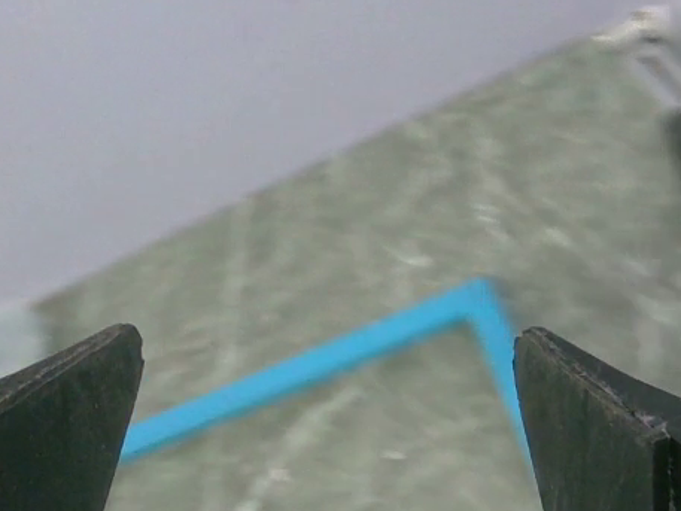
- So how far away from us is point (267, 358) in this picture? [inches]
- 18.6 in.
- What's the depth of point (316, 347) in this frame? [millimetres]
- Estimated at 440 mm.
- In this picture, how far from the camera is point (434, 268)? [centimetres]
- That's 45.9 cm.
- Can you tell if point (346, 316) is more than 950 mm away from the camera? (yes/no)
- No
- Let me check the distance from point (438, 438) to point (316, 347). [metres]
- About 0.103 m.
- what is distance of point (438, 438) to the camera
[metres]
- 0.390 m from the camera.
